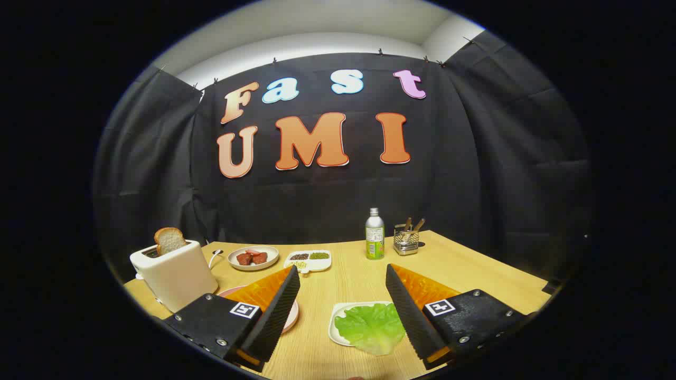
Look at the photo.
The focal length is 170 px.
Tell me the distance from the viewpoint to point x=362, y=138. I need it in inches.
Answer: Its depth is about 32.1 in.
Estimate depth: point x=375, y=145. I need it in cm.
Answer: It's 81.6 cm away.
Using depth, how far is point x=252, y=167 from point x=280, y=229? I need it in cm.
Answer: The distance is about 43.1 cm.
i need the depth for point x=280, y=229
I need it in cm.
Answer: I'd estimate 89.6 cm.
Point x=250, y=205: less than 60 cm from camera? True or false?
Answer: False.
